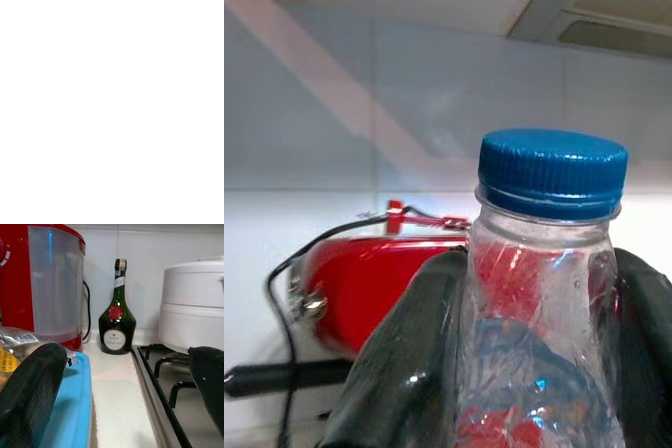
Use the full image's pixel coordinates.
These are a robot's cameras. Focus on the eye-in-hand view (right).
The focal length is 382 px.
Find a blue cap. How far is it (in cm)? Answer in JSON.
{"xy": [554, 172], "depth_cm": 6.5}
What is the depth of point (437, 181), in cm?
50.6
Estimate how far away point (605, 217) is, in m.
0.072
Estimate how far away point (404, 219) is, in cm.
36.7
